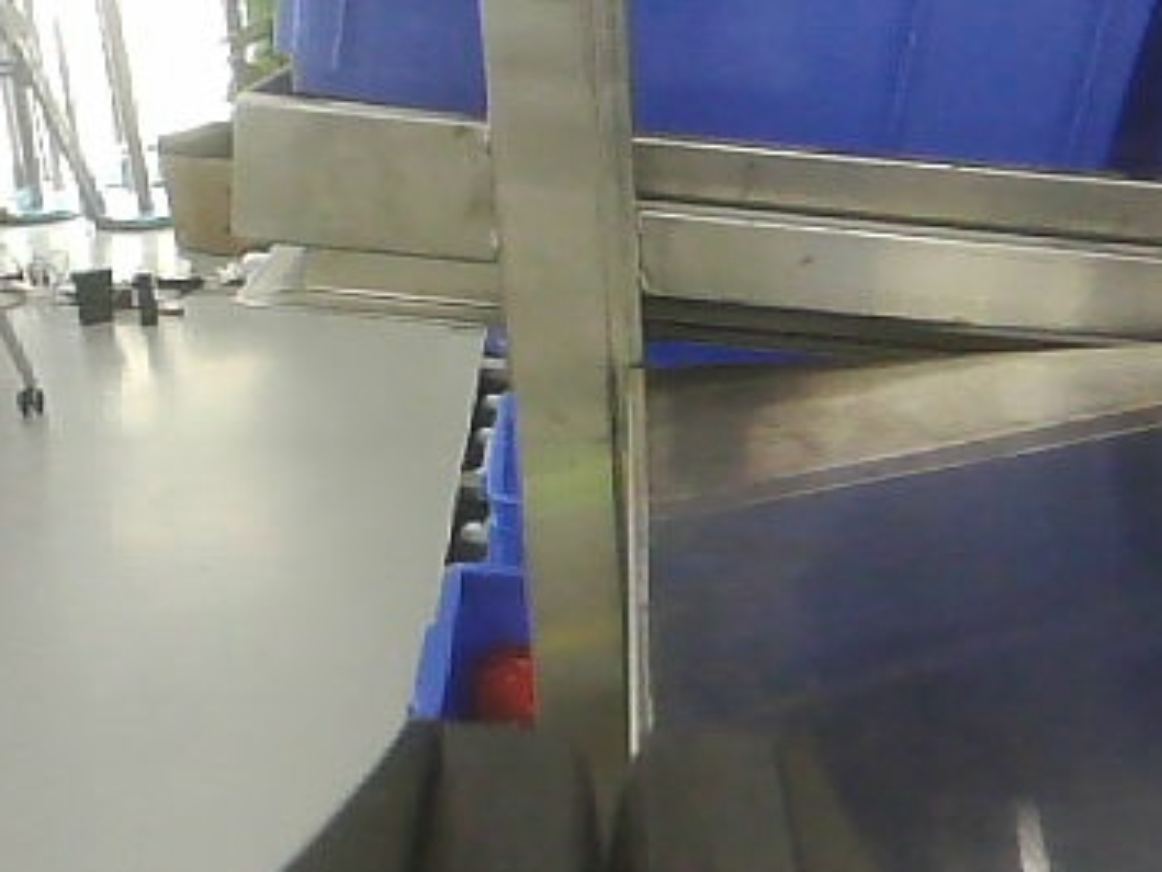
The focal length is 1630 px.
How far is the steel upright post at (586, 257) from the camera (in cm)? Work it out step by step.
Real size ~ 6.2 cm
Endpoints: (498, 263), (636, 255)
Size in the image = sqrt((636 - 498)**2 + (263 - 255)**2) = 138 px
Distance = focal length * real size / size in the image = 1630 * 6.2 / 138 = 73.2 cm
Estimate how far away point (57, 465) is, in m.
2.863
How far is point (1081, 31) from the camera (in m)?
0.837
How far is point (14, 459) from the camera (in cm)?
292.3
